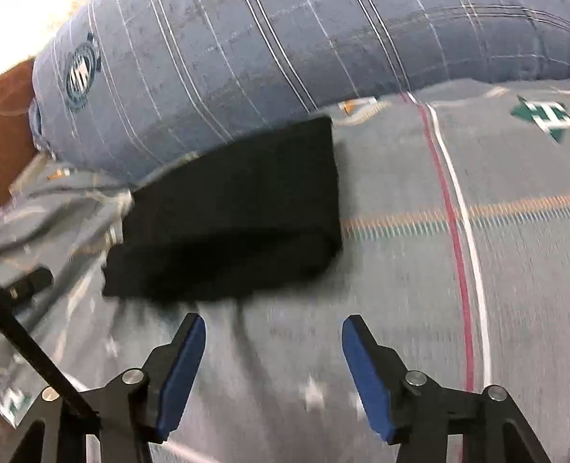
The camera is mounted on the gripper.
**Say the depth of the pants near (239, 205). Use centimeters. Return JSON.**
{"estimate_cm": 19.9}

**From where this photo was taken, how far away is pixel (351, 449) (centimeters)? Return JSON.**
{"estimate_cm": 12.2}

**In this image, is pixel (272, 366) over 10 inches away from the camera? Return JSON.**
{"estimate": false}

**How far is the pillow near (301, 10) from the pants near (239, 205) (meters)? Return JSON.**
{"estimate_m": 0.360}

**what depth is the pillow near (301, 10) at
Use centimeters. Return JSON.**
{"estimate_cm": 35.2}

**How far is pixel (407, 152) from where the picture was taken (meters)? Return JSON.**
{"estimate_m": 0.242}

